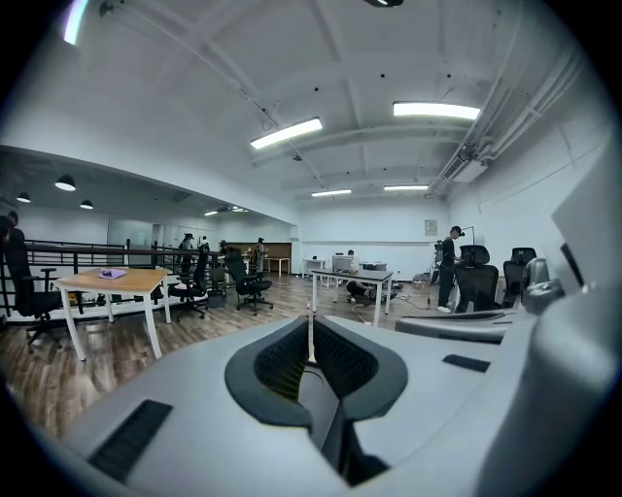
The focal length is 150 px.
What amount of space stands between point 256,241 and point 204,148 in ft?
12.66

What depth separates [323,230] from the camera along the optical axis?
18.505ft

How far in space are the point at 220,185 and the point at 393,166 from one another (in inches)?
169.87

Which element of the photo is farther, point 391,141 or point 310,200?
point 310,200

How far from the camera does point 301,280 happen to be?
509.7 cm

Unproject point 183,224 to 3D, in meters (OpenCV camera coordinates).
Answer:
(-4.460, -0.737, 4.226)

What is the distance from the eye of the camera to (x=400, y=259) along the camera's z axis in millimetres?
4617

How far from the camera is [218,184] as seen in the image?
268.1 cm

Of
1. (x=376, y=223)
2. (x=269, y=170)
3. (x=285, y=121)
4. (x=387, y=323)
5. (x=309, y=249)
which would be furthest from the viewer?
(x=309, y=249)

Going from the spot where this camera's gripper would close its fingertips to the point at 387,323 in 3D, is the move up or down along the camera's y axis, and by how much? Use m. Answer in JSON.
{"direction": "down", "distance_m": 1.109}

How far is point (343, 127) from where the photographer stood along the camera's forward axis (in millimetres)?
2423

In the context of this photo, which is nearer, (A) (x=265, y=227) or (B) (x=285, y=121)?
(B) (x=285, y=121)

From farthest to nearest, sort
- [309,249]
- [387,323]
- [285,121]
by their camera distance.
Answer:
[309,249]
[285,121]
[387,323]

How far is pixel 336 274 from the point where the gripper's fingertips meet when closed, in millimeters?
2159

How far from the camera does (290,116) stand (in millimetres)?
2213

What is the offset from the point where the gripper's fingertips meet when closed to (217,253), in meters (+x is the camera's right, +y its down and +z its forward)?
(-1.921, 0.119, 2.641)

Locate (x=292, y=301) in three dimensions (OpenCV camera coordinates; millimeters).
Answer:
(-364, 1151, 2896)

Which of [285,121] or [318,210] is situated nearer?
[285,121]

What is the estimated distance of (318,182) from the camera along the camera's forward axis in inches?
172.56

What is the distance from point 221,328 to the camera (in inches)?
62.93

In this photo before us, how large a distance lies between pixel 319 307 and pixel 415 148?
407.8cm

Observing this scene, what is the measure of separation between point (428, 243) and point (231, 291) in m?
6.13

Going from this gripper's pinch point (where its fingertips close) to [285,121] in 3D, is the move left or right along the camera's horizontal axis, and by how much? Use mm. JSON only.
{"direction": "left", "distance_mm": 480}

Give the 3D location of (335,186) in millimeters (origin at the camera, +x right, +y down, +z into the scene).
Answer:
(832, -1885, 4484)

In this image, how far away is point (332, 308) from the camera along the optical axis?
261.0 centimetres

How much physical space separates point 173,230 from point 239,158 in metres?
3.46

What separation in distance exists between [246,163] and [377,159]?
3357 millimetres
